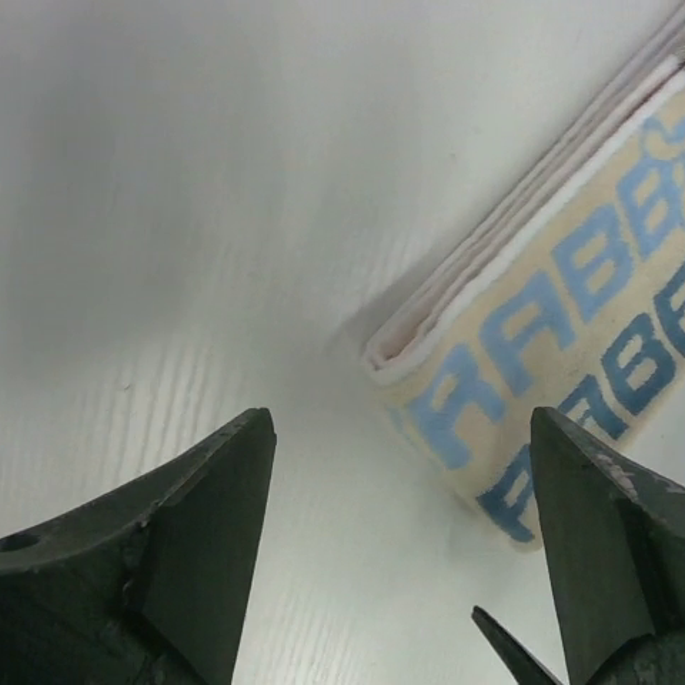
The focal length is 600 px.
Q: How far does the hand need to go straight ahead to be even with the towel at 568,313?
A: Approx. 7.6 centimetres.
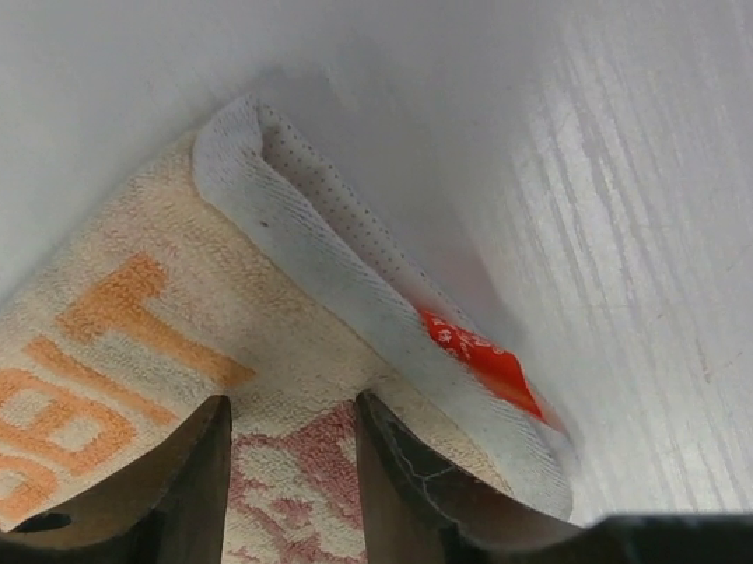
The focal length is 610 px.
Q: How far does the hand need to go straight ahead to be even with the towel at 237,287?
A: Approx. 1.4 centimetres.
